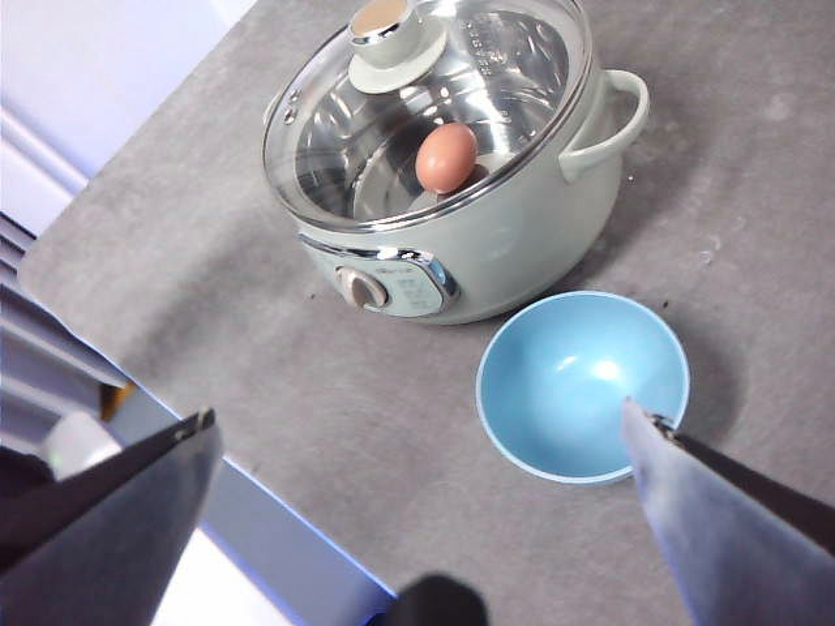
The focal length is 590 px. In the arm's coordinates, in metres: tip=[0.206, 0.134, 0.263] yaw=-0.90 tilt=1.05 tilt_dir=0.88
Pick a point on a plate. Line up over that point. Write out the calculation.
Plate: at (582, 385)
Where the gripper would land: (578, 618)
Offset right in the image ~ 0.025 m
Offset up in the image ~ 0.131 m
Image right, in the arm's axes = (cos(yaw), sin(yaw)) = (cos(-0.90), sin(-0.90)) = (0.622, -0.783)
Image up, in the arm's axes = (-sin(yaw), cos(yaw)) = (0.783, 0.622)
Move = offset right * image right + offset up * image up = 0.025 * (0.622, -0.783) + 0.131 * (0.783, 0.622) = (0.118, 0.062) m
New position = tip + move = (0.206, 0.134) + (0.118, 0.062) = (0.324, 0.196) m
Distance to move = sqrt(0.118**2 + 0.062**2) = 0.133 m
Lined up already (within 0.02 m)? 0.133 >= 0.02, so no
